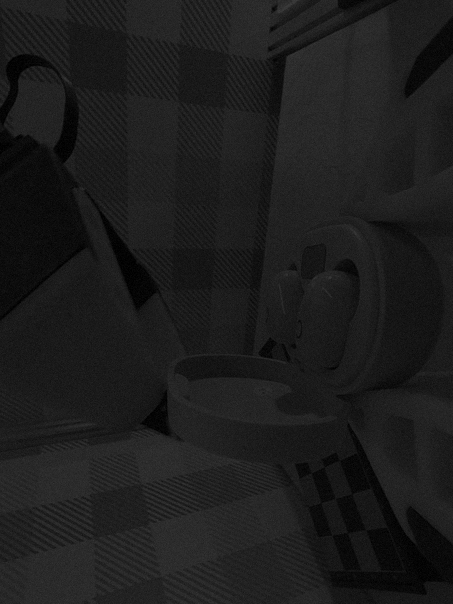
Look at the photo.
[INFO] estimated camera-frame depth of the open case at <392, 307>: 0.064 meters
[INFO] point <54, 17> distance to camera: 0.552 meters
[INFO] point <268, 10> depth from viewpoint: 0.646 meters
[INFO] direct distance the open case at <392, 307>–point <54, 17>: 0.715 meters
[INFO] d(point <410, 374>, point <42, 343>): 0.073 meters
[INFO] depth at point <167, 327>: 0.159 meters
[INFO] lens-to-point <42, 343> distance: 0.073 meters
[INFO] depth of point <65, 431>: 0.761 meters
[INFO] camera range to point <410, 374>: 0.073 meters
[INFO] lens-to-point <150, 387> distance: 0.086 meters
